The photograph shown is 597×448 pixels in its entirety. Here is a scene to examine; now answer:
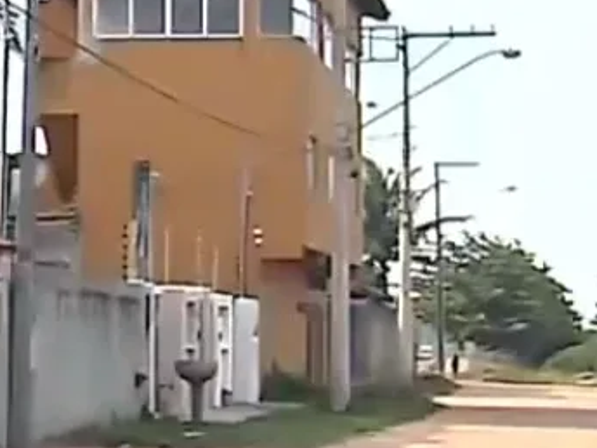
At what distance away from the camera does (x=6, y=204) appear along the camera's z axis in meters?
38.2

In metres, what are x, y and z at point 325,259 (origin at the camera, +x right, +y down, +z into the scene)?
(0.55, 0.73, 53.55)

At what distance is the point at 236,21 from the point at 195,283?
5427 millimetres

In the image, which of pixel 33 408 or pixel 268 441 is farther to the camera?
pixel 268 441

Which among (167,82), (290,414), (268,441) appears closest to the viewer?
(268,441)

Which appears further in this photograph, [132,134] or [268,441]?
[132,134]

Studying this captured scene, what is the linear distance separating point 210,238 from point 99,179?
2.48 metres

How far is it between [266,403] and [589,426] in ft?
23.0

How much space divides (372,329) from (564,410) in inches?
365

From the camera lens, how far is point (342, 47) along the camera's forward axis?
55.3 metres

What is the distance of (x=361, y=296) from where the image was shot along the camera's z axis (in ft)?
200

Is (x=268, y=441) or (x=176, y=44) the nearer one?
(x=268, y=441)

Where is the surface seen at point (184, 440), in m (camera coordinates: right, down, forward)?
(-1.41, 2.69, 32.09)

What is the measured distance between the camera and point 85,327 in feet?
103

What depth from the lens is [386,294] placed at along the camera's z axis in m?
75.0

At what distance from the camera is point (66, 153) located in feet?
168

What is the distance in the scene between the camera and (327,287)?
2077 inches

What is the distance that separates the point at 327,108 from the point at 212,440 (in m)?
21.5

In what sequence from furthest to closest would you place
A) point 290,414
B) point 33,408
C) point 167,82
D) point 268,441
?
point 167,82, point 290,414, point 268,441, point 33,408

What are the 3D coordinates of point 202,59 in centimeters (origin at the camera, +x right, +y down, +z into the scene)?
(-188, -321, 5050)

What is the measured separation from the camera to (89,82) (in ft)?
166

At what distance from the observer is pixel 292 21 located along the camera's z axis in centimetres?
5054

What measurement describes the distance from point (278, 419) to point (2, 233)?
11.2m
